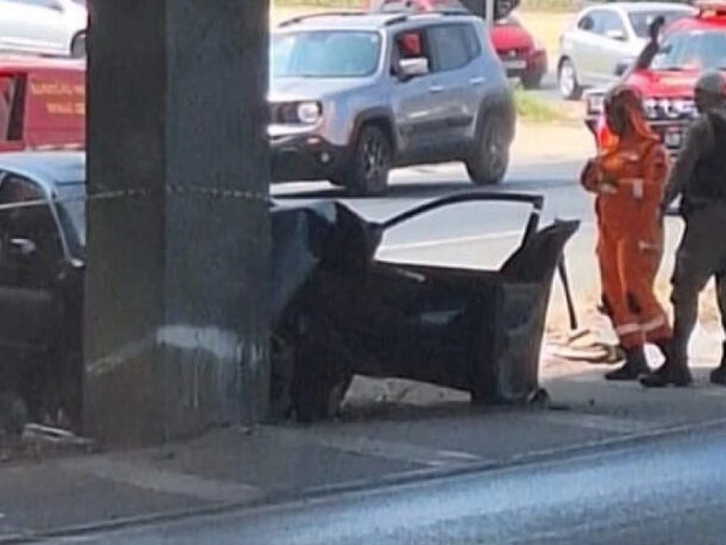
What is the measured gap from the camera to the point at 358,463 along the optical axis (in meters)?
13.1

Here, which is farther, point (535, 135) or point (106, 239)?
point (535, 135)

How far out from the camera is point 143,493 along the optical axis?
12258 millimetres

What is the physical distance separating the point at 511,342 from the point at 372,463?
6.49 ft

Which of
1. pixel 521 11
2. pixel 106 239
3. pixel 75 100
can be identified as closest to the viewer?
pixel 106 239

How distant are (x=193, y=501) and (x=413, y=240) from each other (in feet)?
39.0

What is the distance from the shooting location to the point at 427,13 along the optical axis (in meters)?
30.9

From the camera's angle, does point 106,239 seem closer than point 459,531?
No

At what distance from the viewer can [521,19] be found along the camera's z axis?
52.6 meters

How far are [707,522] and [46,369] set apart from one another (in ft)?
13.8

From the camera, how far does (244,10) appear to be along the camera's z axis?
14.0m

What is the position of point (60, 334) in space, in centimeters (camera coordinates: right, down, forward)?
(-156, 32, 1379)

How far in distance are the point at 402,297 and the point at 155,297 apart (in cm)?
144

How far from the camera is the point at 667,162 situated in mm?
16062

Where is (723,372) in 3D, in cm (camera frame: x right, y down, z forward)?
(214, 60, 1590)

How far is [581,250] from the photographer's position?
23.1 metres

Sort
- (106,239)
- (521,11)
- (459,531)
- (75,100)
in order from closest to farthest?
(459,531) < (106,239) < (75,100) < (521,11)

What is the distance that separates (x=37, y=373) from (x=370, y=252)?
1.89m

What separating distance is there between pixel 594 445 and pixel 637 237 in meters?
2.52

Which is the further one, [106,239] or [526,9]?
[526,9]

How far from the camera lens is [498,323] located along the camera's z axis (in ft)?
48.0

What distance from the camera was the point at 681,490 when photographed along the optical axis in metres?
12.0

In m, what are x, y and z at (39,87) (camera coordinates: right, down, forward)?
(-2.40, -1.37, 19.75)
